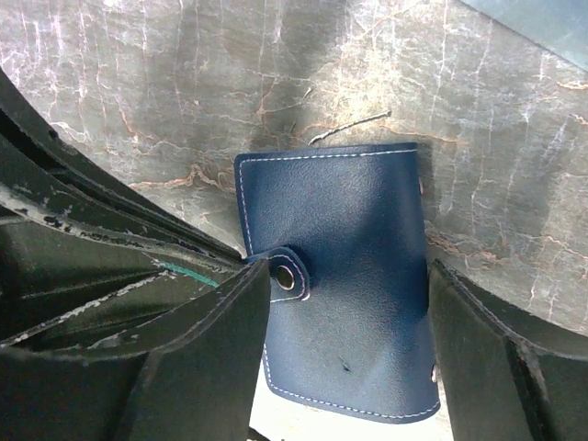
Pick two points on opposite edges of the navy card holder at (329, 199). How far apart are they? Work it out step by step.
Physical size ~ 10.8 cm
Edge pixels: (325, 148), (347, 413)
Size in the image = sqrt((347 - 325)**2 + (413 - 148)**2) = 266 px
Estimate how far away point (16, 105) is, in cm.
10.9
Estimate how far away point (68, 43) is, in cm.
18.1
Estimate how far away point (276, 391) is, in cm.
17.6
